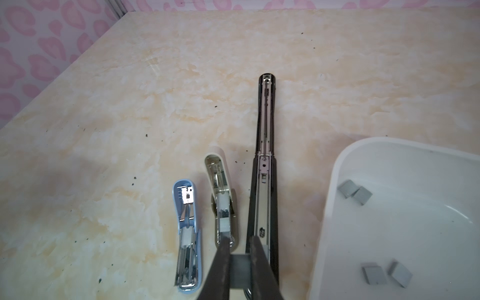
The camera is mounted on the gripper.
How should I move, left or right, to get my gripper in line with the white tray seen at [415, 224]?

right

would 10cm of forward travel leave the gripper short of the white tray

No

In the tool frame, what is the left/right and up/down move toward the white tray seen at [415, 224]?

18.5cm right / 5.5cm down

